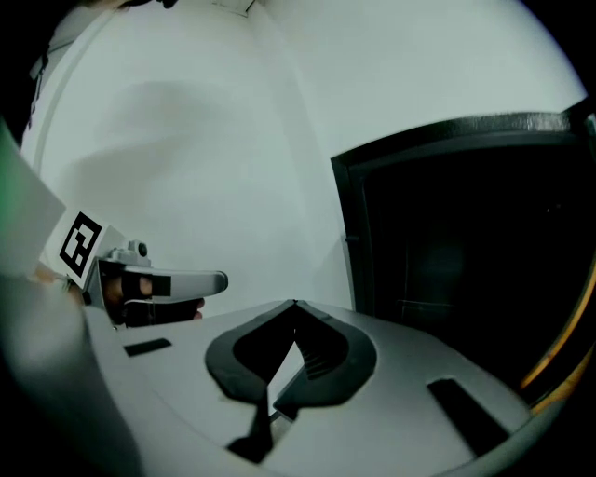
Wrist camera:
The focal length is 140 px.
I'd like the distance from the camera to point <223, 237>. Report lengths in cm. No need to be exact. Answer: 39 centimeters
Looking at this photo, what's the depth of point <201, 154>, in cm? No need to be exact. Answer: 34 centimeters
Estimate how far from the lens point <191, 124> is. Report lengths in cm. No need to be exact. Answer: 31 centimeters
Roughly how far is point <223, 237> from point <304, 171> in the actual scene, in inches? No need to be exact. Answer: 15 inches
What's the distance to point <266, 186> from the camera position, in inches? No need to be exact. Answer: 20 inches
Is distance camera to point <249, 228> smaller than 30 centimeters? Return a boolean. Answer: False
